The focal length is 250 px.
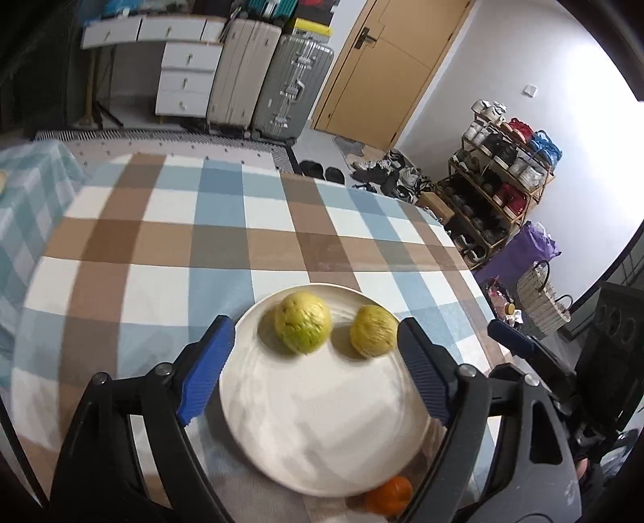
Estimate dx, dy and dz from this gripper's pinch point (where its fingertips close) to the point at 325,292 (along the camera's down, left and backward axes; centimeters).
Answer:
(0.5, -1.0, -11.1)

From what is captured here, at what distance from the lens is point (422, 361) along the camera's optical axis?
8.6 cm

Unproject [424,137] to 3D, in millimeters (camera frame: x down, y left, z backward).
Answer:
(-1093, -1032, -2034)

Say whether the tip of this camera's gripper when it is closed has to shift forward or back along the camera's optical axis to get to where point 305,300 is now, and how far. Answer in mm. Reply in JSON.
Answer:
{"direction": "forward", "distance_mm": 61}

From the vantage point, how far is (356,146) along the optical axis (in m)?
2.110

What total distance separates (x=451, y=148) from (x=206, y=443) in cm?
229.4

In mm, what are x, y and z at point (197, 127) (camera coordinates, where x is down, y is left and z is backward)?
(-783, 750, -1286)

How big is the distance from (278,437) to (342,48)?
2.205m

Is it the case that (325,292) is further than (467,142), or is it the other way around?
(467,142)

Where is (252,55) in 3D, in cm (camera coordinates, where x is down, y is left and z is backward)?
(-109.7, 35.5, -102.5)

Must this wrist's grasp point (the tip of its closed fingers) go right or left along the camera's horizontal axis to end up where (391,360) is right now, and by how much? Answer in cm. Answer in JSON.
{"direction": "right", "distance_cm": 7.9}

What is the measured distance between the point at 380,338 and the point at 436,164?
217.0cm

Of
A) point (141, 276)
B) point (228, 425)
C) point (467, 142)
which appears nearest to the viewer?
point (228, 425)

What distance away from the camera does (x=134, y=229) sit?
0.724 ft

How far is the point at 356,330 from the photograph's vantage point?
21.2 cm

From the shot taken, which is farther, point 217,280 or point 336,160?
point 336,160

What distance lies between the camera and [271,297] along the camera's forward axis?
208 millimetres

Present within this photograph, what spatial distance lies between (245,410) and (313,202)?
305 mm

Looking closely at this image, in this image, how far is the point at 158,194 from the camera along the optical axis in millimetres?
268

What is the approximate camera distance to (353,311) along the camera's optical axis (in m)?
0.248

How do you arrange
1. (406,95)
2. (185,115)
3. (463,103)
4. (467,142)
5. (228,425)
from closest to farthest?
(228,425), (185,115), (467,142), (463,103), (406,95)

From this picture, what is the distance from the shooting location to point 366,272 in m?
0.317

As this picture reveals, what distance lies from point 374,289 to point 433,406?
0.235 meters

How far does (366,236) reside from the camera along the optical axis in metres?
0.372

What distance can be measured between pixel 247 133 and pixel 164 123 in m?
0.578

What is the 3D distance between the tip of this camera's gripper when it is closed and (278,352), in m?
0.091

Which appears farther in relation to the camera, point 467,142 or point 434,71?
point 434,71
